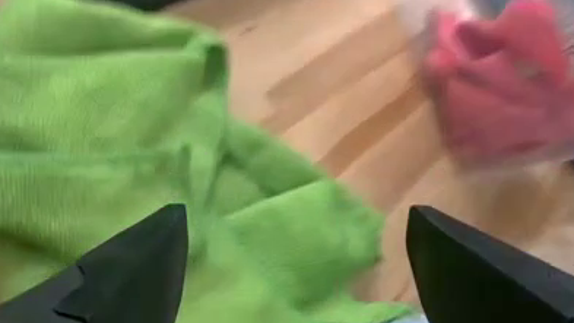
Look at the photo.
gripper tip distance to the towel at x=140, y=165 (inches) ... 4
